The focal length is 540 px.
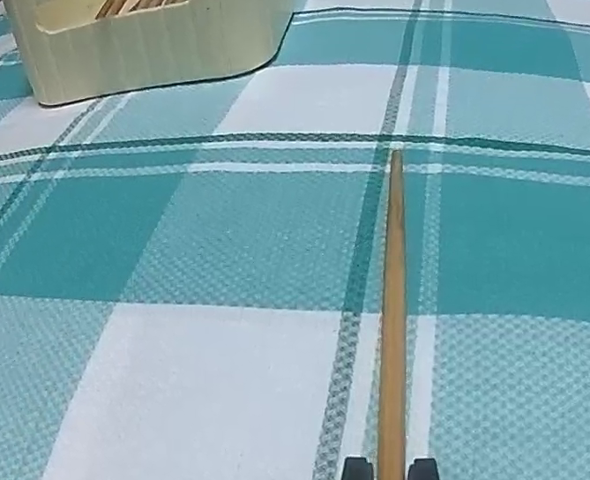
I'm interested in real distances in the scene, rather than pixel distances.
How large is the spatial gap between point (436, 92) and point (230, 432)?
0.189 m

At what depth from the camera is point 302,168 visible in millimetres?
216

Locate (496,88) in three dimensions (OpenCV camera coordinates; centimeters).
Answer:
(9.7, -7.9, 25.2)

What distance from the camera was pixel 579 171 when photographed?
7.70 inches

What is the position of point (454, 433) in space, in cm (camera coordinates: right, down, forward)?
(3.9, 4.8, 12.5)

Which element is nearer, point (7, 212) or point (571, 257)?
point (571, 257)

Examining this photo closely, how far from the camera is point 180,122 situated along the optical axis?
0.856ft

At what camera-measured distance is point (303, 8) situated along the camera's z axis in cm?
36.5

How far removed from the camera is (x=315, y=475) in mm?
123

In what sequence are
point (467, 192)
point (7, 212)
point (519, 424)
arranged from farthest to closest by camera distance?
point (7, 212) > point (467, 192) > point (519, 424)

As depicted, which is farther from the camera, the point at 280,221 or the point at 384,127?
the point at 384,127

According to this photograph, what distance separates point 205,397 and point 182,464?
0.021 m

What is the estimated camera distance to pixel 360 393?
5.43 inches

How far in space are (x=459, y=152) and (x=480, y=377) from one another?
10.8cm

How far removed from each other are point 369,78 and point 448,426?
0.193 meters

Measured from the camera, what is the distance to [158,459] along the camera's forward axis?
0.431 ft

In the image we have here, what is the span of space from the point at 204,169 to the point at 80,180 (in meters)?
0.062

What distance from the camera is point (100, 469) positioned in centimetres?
13.1

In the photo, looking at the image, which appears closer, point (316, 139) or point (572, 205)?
point (572, 205)

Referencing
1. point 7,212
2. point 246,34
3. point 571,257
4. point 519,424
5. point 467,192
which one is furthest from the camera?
point 246,34

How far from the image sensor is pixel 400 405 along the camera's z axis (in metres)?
0.127

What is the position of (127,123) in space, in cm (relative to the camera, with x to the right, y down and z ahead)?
(-8.7, -6.1, 26.9)

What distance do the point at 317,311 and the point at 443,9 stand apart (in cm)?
27.5
